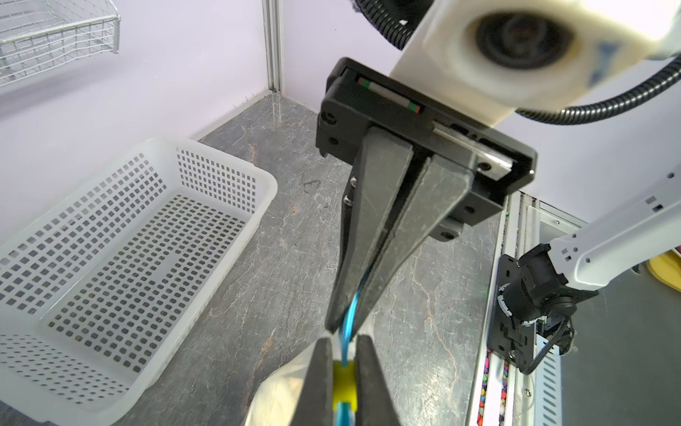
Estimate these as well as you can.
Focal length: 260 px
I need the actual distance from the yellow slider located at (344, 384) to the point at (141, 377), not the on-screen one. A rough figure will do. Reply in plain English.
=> Straight line: 30 cm.
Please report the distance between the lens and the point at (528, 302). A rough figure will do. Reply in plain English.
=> The point at (528, 302) sits about 42 cm away.
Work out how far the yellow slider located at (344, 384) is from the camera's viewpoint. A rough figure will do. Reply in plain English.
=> About 8 cm from the camera.
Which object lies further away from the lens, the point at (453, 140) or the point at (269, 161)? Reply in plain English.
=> The point at (269, 161) sits farther back.
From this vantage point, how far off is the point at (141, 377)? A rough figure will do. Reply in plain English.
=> Close to 26 cm.
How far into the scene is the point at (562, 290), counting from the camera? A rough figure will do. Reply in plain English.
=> Depth: 36 cm.
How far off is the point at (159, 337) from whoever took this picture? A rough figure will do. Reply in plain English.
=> About 37 cm.
